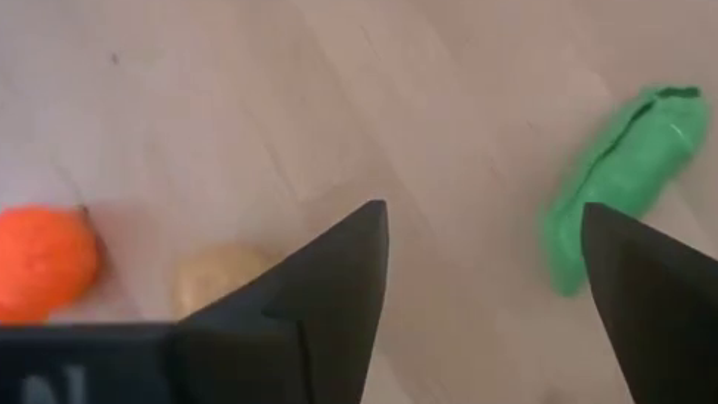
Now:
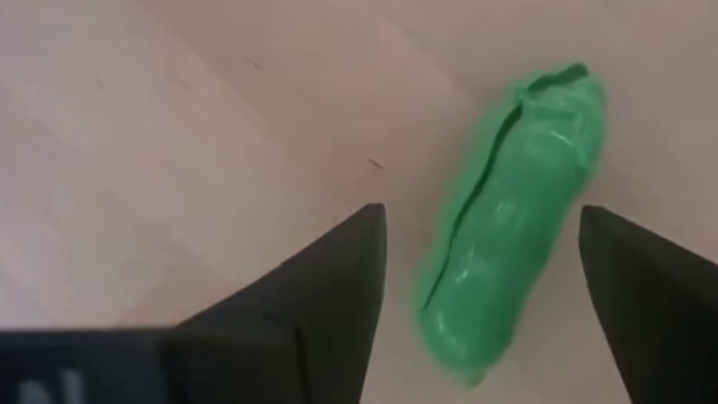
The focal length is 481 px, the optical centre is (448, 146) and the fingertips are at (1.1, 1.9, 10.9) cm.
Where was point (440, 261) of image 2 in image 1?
[573, 192]
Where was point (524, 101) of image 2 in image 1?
[654, 99]
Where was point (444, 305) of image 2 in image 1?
[569, 219]
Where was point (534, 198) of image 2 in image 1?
[649, 164]
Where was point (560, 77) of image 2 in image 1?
[681, 92]
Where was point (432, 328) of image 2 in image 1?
[556, 233]
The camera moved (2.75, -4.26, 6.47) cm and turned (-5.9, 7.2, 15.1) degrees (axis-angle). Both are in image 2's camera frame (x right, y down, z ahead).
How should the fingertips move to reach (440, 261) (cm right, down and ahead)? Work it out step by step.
Same point in image 1: (573, 192)
Lens distortion: small
With the camera's turn undone = (573, 192) rotated by (5.9, -7.2, -15.1) degrees = (512, 117)
Parallax in y = 117 - 261 = -144 px
Pixels from centre = 117 - 146 = -29 px
Depth = (focal length * move down - pixels from centre * move ahead) / parallax = (481 * (-4.26) - (-29) * 6.47) / (-144) = (-2049.06 - (-187.63)) / (-144) = -1861.43 / (-144) = 12.9 cm
Right of the camera = (x - centre x) * depth / focal length = (440 - 448) * 12.9 / 481 = -0.2 cm
Down from the camera = (y - centre y) * depth / focal length = (261 - 146) * 12.9 / 481 = 3.1 cm
From the fingertips = (right, down, depth) - fingertips = (-0.2, 3.1, 12.9) - (1.1, 1.9, 10.9) = (-1.3, 1.2, 2.0) cm
Would the fingertips close on that exact spot? no
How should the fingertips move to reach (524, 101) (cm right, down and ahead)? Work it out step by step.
Same point in image 1: (654, 99)
Lens distortion: small
With the camera's turn undone = (654, 99) rotated by (5.9, -7.2, -15.1) degrees = (565, 8)
Parallax in y = 8 - 101 = -93 px
Pixels from centre = 8 - 146 = -138 px
Depth = (focal length * move down - pixels from centre * move ahead) / parallax = (481 * (-4.26) - (-138) * 6.47) / (-93) = (-2049.06 - (-892.86)) / (-93) = -1156.2 / (-93) = 12.4 cm
Right of the camera = (x - centre x) * depth / focal length = (524 - 448) * 12.4 / 481 = 2.0 cm
Down from the camera = (y - centre y) * depth / focal length = (101 - 146) * 12.4 / 481 = -1.2 cm
From the fingertips = (right, down, depth) - fingertips = (2.0, -1.2, 12.4) - (1.1, 1.9, 10.9) = (0.9, -3.1, 1.5) cm
Would the fingertips close on that exact spot? no
